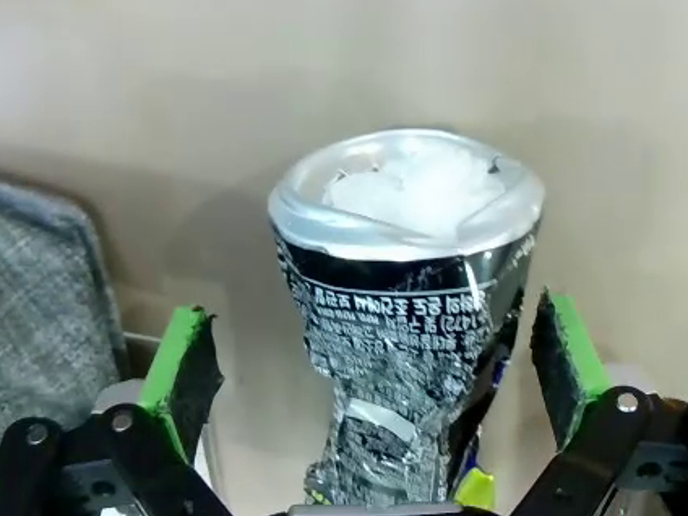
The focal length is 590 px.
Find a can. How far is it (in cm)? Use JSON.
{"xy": [411, 313], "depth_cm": 11.0}
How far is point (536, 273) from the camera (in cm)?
16.1
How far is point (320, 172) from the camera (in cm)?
12.4
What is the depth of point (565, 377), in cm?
11.5
